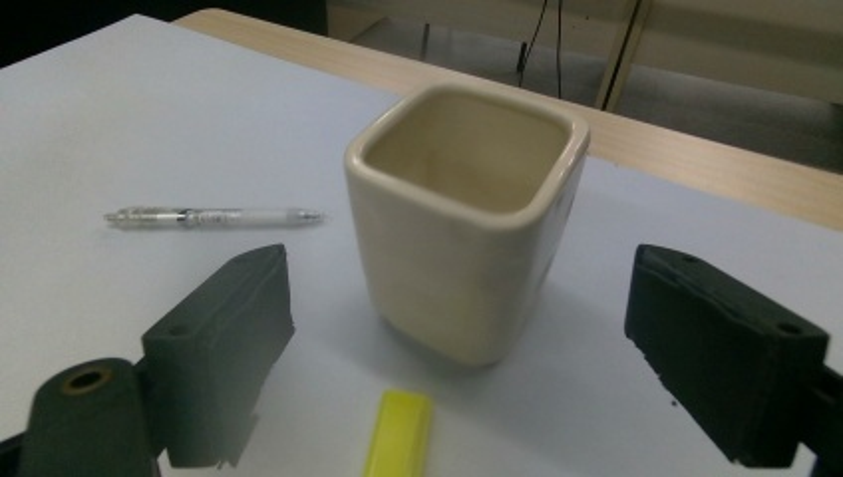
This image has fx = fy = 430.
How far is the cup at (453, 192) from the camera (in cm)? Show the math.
Real size ≈ 12.2 cm
Edges: (407, 332), (489, 86)
Size in pixels = √((489 − 407)² + (332 − 86)²) = 259 px
Depth = focal length × real size ÷ size in pixels = 430 × 12.2 ÷ 259 = 20.3 cm
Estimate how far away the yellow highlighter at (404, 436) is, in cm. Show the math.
Real size ≈ 2.2 cm
Edges: (375, 432), (426, 440)
Size in pixels = √((426 − 375)² + (440 − 432)²) = 52 px
Depth = focal length × real size ÷ size in pixels = 430 × 2.2 ÷ 52 = 18.2 cm
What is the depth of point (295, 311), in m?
0.243
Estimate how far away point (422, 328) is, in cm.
20.8
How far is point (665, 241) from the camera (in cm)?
27.1
